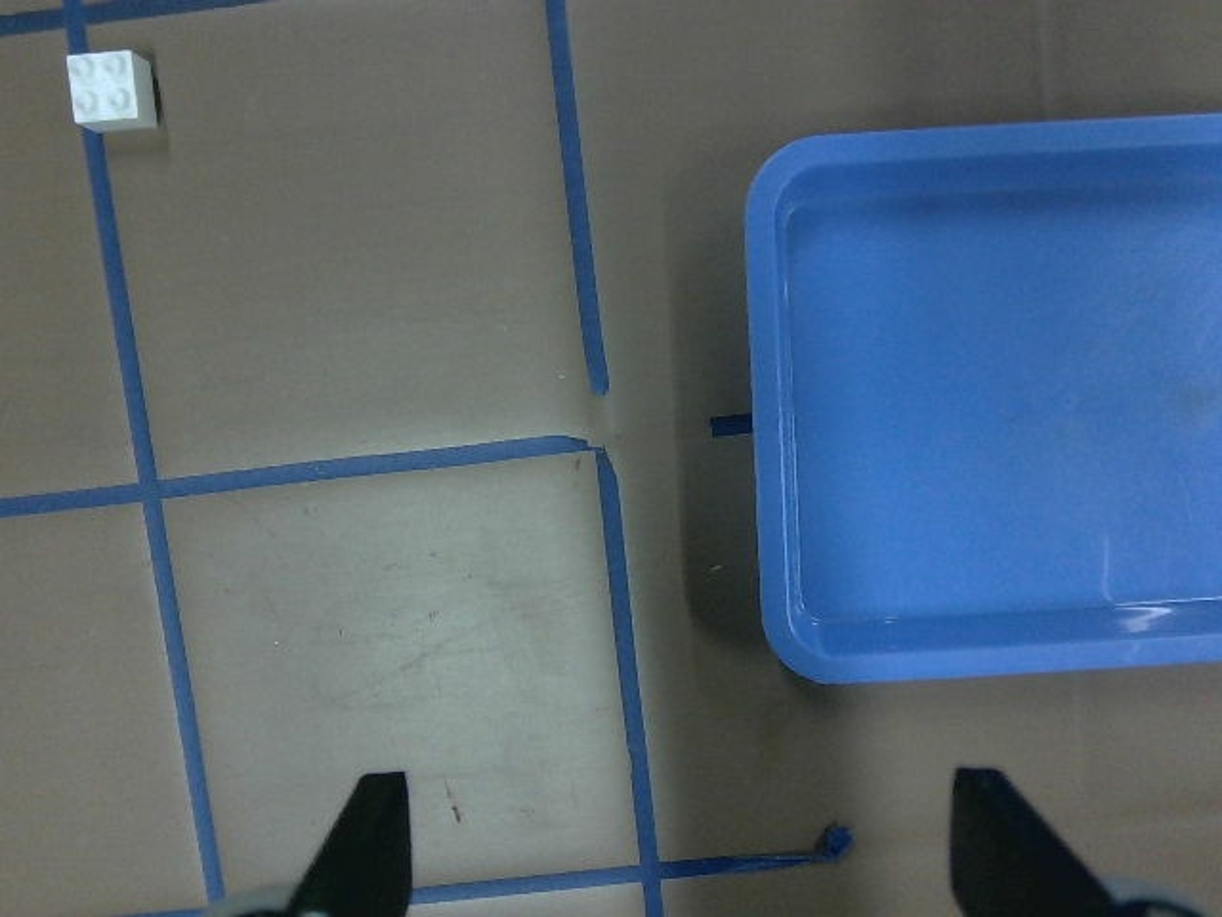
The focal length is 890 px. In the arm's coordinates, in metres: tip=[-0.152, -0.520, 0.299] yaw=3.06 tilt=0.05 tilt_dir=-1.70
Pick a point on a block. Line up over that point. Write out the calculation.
Block: at (107, 81)
Where the gripper would land: (643, 536)
Offset right in the picture ≈ -0.254 m
Offset up in the picture ≈ 0.232 m
Picture right, in the arm's axes = (cos(yaw), sin(yaw)) = (cos(3.06), sin(3.06)) = (-0.997, 0.082)
Picture up, in the arm's axes = (-sin(yaw), cos(yaw)) = (-0.082, -0.997)
Move = offset right × picture right + offset up × picture up = -0.254 × (-0.997, 0.082) + 0.232 × (-0.082, -0.997) = (0.234, -0.252) m
Target = tip + move = (-0.152, -0.520) + (0.234, -0.252) = (0.082, -0.772) m
Length of the move = √(0.234² + (-0.252)²) = 0.344 m
Already lined up (within 0.02 m)? 0.344 ≥ 0.02, so no
